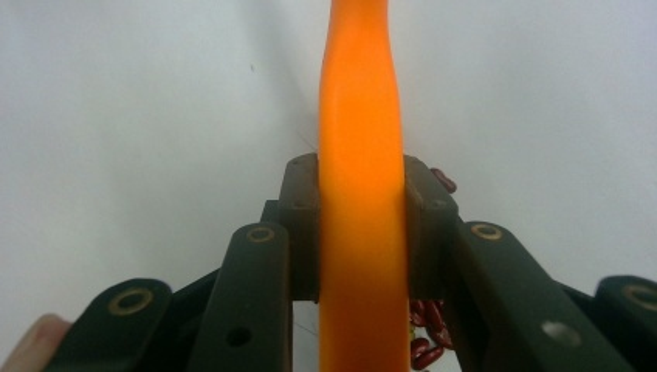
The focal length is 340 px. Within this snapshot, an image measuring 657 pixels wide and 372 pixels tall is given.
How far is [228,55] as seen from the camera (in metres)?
0.17

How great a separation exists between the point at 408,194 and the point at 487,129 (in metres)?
0.10

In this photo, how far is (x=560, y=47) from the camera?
17.5cm

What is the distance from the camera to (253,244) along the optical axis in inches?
2.80

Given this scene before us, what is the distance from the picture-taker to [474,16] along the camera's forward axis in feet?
0.58

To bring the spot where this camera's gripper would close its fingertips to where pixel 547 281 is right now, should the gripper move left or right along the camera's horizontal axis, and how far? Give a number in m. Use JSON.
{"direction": "right", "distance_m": 0.030}

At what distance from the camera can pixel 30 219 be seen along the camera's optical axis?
0.16 meters

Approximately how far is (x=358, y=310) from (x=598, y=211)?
0.15m

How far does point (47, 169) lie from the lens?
0.16 meters

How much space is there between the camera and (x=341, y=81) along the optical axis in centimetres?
9.2

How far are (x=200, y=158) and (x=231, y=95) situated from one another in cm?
3.6

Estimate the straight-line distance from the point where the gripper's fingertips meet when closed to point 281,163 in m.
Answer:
0.06

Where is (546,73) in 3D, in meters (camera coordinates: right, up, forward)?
(0.112, 0.058, 0.172)

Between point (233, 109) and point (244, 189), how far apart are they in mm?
41

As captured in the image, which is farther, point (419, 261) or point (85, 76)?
point (85, 76)

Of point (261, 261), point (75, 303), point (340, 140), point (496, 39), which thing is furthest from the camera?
point (496, 39)

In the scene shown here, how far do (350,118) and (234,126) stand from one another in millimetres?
94

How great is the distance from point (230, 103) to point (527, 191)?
152 millimetres

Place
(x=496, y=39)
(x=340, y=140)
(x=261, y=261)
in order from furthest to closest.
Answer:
(x=496, y=39) > (x=340, y=140) > (x=261, y=261)

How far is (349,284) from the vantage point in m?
0.08

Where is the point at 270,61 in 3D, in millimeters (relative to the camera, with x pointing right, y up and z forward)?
(-30, 64, 173)

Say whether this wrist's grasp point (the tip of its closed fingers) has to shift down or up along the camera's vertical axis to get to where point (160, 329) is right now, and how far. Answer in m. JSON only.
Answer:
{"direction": "down", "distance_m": 0.017}

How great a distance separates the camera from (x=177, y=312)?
63 millimetres

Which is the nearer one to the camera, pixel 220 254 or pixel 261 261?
pixel 261 261

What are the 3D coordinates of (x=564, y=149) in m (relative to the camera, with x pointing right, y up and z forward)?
(0.117, 0.018, 0.165)

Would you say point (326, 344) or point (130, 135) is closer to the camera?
point (326, 344)

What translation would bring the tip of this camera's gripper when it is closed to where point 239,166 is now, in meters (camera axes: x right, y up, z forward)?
(-0.052, 0.016, 0.051)
